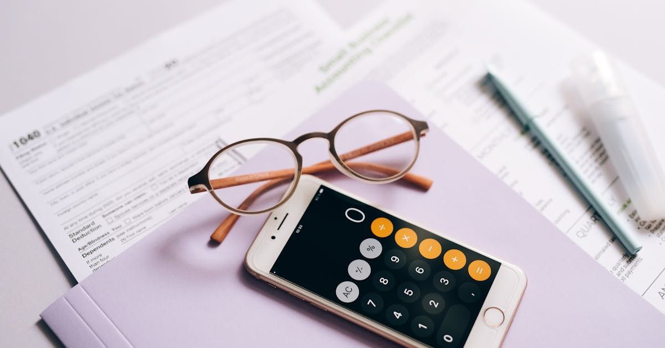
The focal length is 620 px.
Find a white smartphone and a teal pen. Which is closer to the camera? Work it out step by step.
White smartphone: pixel (385, 271), depth ≈ 30.8 cm
Teal pen: pixel (564, 162), depth ≈ 35.3 cm
Compare the depths: 30.8 < 35.3
Answer: white smartphone
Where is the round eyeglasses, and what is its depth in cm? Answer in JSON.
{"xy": [284, 168], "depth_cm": 34.4}
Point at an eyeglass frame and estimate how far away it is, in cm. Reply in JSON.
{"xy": [293, 145], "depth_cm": 33.3}
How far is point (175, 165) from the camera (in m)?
0.354
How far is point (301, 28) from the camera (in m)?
0.400
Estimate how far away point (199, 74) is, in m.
0.380
